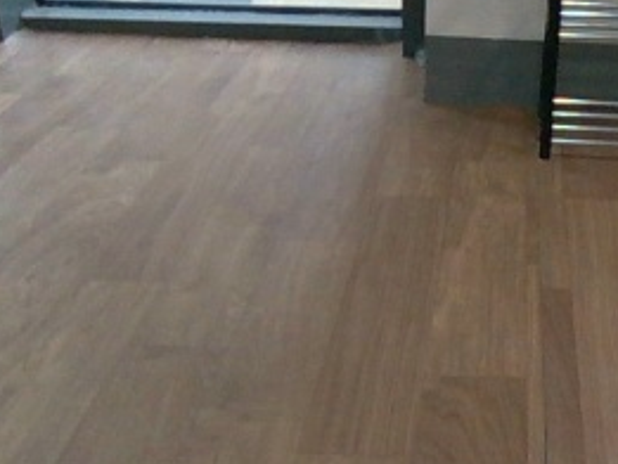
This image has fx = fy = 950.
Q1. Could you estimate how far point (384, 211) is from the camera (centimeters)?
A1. approx. 128.6 centimeters

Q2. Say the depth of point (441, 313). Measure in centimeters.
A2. approx. 104.9 centimeters

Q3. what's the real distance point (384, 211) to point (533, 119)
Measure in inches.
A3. approx. 16.2 inches

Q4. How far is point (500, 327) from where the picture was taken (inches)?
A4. approx. 39.8 inches

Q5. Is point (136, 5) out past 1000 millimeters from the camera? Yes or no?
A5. yes

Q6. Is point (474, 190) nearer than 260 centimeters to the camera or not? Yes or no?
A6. yes

